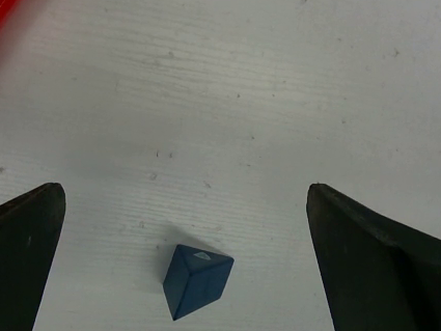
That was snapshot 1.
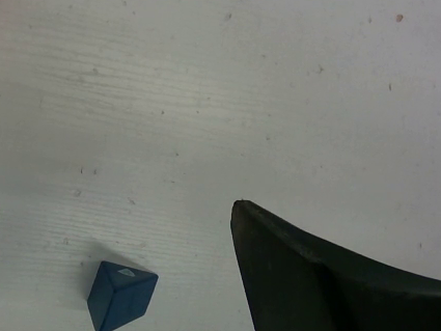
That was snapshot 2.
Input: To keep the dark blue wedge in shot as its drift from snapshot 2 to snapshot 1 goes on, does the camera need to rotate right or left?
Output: right
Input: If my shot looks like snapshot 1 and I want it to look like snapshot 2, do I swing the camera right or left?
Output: right
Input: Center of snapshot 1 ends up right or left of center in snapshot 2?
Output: left
